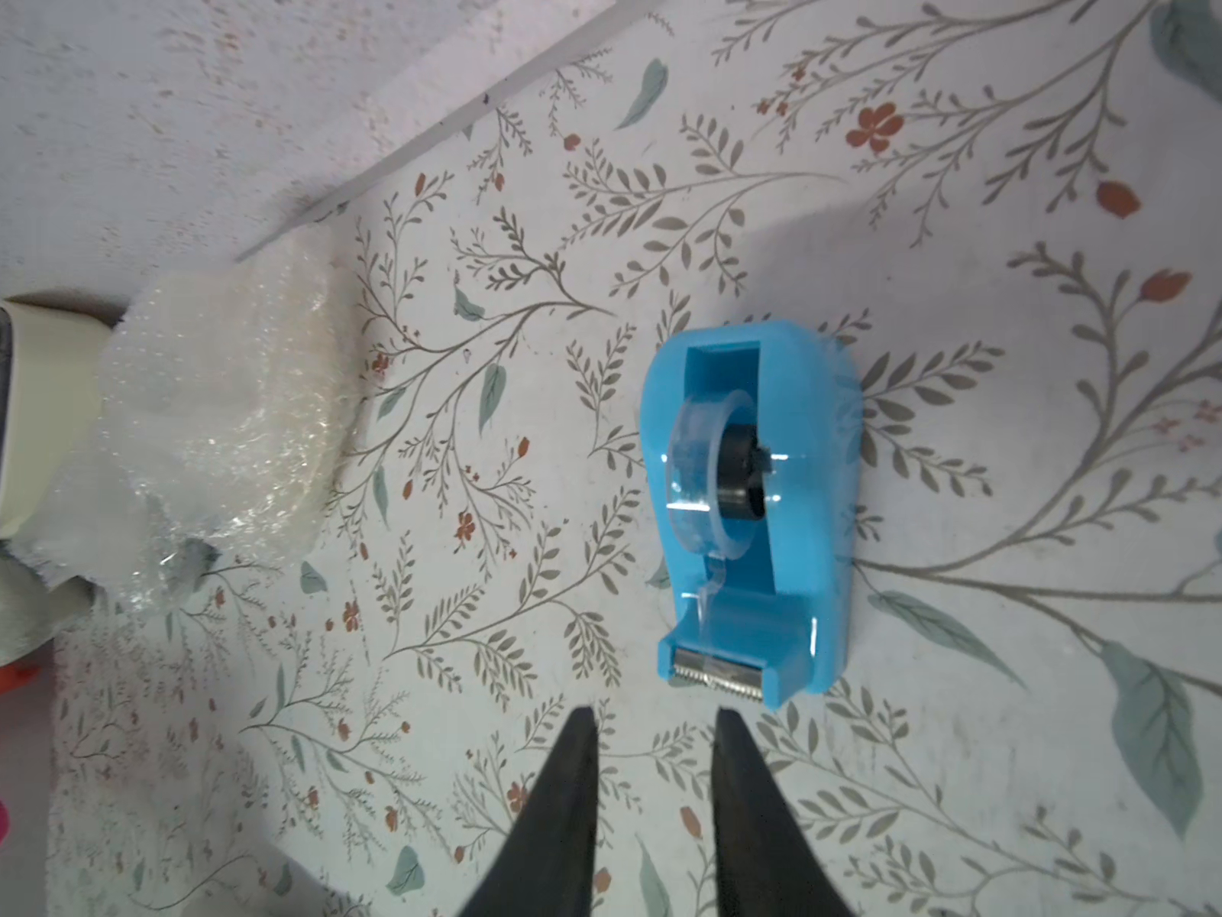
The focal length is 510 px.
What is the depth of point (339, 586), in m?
0.300
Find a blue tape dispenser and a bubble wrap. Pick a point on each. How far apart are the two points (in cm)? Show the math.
Blue tape dispenser: pixel (754, 406), depth ≈ 13.8 cm
Bubble wrap: pixel (229, 361), depth ≈ 26.1 cm
Difference across the image ≈ 24.5 cm
Depth difference = 26.1 − 13.8 = 12.3 cm
Distance = √(difference across the image² + depth difference²) = √(24.5² + 12.3²) = 27.4 cm
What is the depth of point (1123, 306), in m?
0.127
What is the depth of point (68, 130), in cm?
29.7
